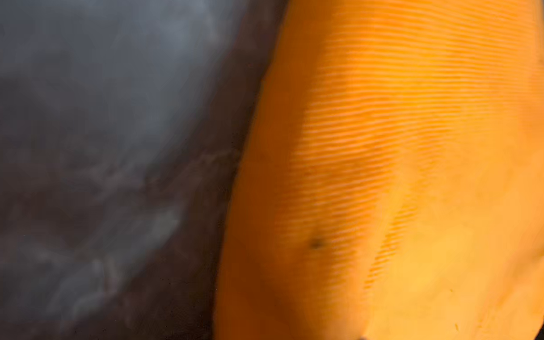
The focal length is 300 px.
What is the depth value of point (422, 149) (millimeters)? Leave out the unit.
79
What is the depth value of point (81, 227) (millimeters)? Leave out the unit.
67
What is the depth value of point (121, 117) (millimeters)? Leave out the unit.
66
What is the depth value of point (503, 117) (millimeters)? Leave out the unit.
99
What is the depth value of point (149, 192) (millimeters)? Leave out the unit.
73
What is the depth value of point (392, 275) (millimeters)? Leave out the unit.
93
